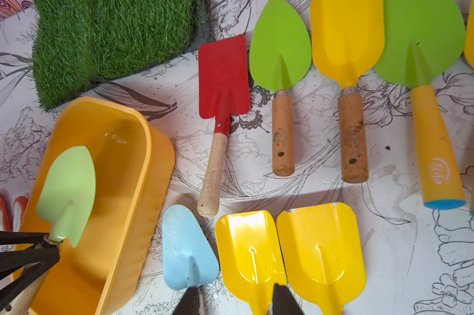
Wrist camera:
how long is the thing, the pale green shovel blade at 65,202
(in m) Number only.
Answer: 0.095
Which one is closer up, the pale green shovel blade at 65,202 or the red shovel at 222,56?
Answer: pale green shovel blade
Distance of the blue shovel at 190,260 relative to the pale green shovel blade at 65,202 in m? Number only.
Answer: 0.140
